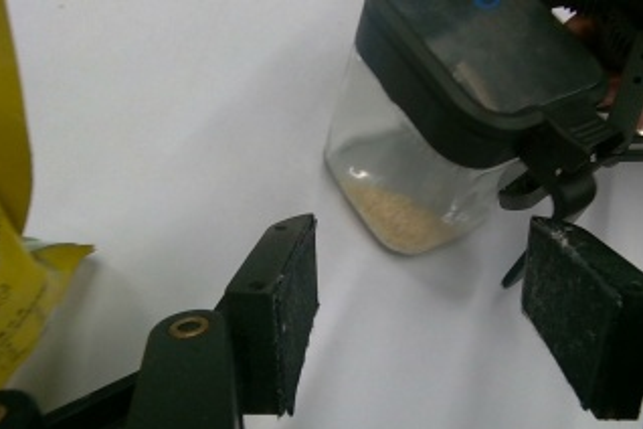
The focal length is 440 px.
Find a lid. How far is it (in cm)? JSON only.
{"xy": [478, 63], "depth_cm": 14.0}
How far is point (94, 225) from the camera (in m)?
0.17
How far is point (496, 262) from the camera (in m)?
0.21
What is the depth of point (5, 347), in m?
0.11
